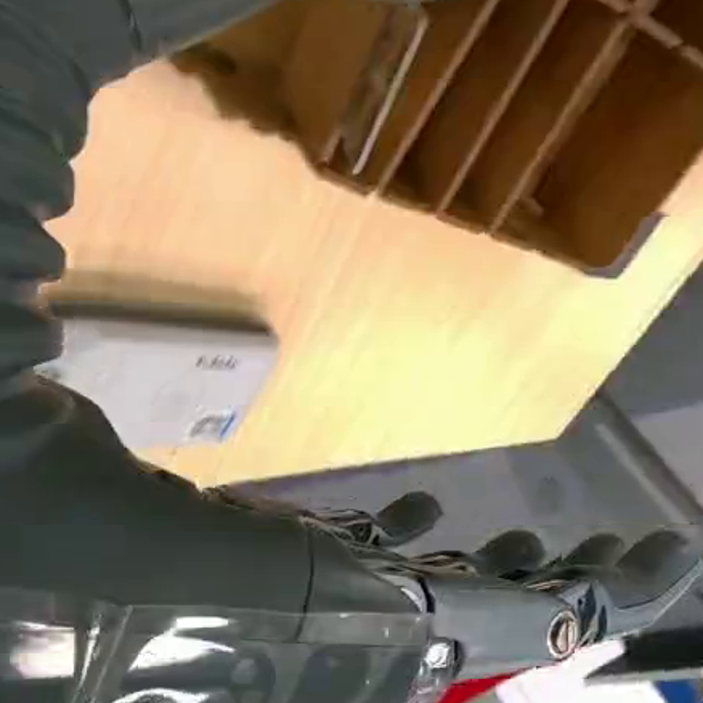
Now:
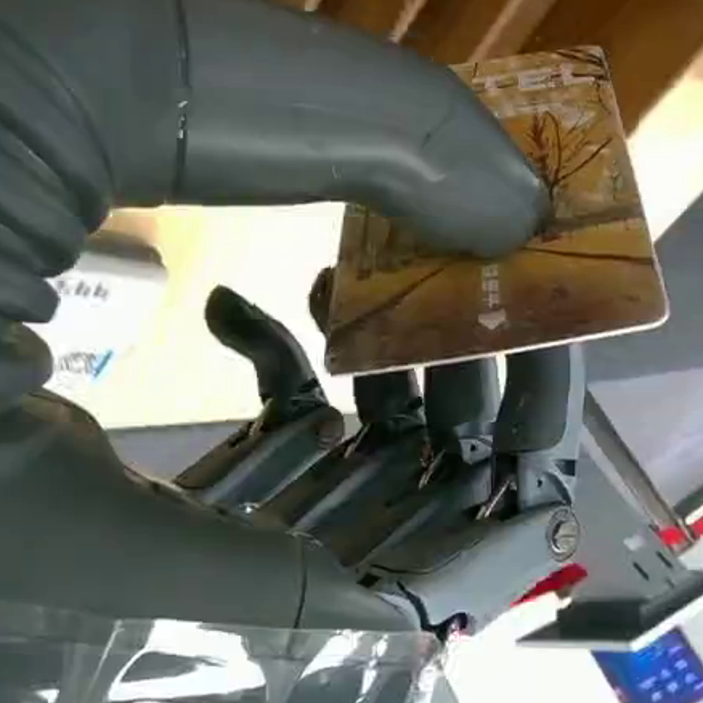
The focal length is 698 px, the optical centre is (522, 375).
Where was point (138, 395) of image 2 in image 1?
[249, 452]
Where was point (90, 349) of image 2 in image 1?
[218, 411]
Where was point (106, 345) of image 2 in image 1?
[230, 408]
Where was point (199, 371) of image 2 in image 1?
[299, 427]
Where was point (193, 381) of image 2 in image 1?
[294, 436]
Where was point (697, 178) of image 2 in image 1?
out of view
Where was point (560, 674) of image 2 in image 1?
out of view
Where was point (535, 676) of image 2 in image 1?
out of view
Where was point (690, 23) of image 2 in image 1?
out of view
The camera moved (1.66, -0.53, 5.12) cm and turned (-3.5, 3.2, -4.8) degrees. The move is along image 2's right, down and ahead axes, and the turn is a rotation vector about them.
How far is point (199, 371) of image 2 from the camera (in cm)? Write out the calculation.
Same point in image 1: (299, 427)
Lens distortion: small
Without the rotation = (299, 427) rotated by (3.5, -3.2, 4.8) degrees = (254, 364)
Disparity in x = 254 − 199 = 55 px
Pixels from centre = 254 − 522 = -268 px
Depth = (focal length × move right − pixels from centre × move ahead) / disparity = (698 × 1.66 − (-268) × 5.12) / 55 = (1158.68 − (-1372.16)) / 55 = 2530.84 / 55 = 46.0 cm
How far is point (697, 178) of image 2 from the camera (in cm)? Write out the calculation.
Same point in image 1: out of view, so can't triangulate
Depth ≈ 60.3 cm
